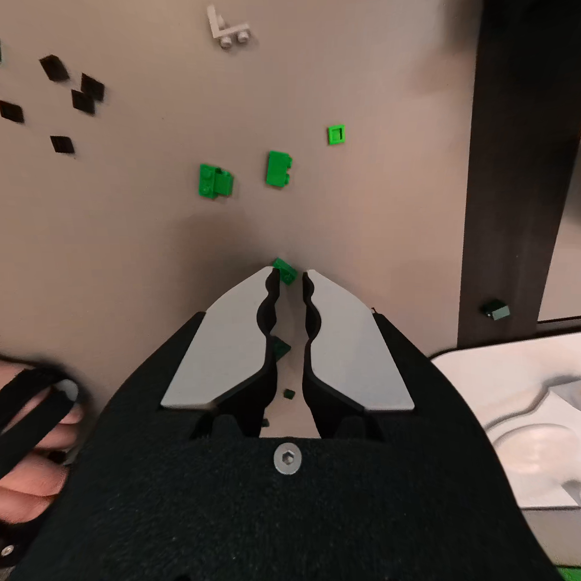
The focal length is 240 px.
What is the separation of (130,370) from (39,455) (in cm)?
8.6

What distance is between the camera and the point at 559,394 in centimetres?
16.9

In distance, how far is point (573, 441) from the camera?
0.193 metres

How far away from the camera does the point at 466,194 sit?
13.2cm

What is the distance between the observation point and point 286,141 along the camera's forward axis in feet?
0.420

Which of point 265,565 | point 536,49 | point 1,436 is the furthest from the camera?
point 1,436

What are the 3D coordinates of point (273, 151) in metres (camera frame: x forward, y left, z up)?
(0.125, 0.009, 0.071)

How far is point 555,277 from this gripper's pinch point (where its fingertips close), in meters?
0.160

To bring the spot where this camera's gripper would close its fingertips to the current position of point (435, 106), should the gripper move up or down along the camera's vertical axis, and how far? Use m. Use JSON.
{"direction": "up", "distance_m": 0.078}

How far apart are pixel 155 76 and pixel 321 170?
94mm

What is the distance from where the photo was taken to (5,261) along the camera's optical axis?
17.8cm

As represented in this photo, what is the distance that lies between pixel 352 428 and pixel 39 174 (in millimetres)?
215

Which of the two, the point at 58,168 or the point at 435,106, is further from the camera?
the point at 58,168

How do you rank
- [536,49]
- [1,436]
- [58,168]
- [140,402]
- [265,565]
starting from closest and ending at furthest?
1. [265,565]
2. [140,402]
3. [536,49]
4. [58,168]
5. [1,436]

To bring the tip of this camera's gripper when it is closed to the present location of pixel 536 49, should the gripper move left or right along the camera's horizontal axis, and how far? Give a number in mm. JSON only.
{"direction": "right", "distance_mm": 105}

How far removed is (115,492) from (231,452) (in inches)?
0.82

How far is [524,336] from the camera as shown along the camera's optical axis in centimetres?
16.8

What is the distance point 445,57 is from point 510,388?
0.709 ft

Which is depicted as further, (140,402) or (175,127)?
(175,127)

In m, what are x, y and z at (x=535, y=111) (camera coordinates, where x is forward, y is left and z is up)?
(0.113, -0.114, 0.083)

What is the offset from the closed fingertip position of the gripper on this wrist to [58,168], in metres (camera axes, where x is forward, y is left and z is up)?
(0.001, 0.138, 0.062)

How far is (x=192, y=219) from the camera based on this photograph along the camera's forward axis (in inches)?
5.97

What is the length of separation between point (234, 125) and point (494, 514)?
166mm

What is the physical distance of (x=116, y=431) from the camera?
0.188ft

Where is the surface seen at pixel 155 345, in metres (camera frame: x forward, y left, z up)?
(0.204, 0.113, -0.046)

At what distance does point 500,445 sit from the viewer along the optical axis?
203 mm

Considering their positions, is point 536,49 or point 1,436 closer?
point 536,49
